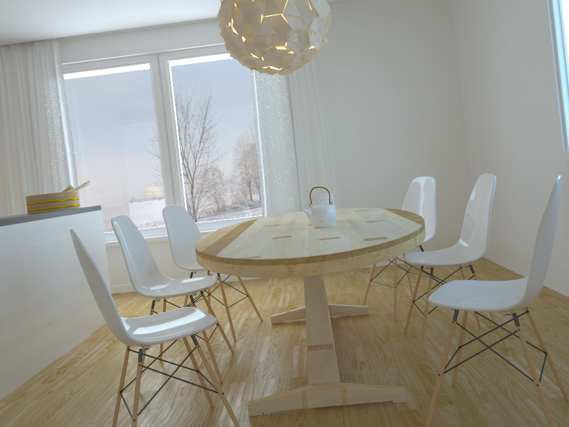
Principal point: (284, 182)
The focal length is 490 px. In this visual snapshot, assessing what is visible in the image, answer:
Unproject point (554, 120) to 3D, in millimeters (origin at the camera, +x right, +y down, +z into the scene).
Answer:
(1761, -405, 3210)

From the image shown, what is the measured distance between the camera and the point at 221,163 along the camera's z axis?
205 inches

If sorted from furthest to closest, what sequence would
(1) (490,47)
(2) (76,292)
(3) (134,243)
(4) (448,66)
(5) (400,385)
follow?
(4) (448,66), (1) (490,47), (2) (76,292), (3) (134,243), (5) (400,385)

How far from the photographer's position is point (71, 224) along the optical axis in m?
3.59

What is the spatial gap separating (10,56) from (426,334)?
4872 mm

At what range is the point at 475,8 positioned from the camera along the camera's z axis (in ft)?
14.2

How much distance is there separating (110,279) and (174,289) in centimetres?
272

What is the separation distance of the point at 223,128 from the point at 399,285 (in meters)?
2.41

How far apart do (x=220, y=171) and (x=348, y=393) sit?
3411 mm

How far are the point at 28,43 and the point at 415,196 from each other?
4.24 meters

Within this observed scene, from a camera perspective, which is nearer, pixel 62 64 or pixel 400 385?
pixel 400 385

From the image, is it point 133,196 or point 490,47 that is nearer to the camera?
point 490,47

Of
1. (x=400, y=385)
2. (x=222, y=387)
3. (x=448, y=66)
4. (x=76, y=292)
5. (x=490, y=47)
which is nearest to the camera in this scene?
(x=400, y=385)

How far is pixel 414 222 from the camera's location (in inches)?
90.2

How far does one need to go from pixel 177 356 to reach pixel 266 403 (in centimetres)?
106

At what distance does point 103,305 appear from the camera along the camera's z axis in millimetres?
1762

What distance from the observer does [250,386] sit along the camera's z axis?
7.94ft

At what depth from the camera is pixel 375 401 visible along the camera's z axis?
208 cm

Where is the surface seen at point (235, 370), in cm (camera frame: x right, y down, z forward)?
(-26, 101, 265)

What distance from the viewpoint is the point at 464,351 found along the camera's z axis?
8.41ft

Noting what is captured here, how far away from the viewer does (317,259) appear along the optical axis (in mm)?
1675

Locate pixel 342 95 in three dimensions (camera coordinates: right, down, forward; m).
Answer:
(0.59, -0.89, 5.04)

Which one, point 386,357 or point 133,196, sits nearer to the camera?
point 386,357
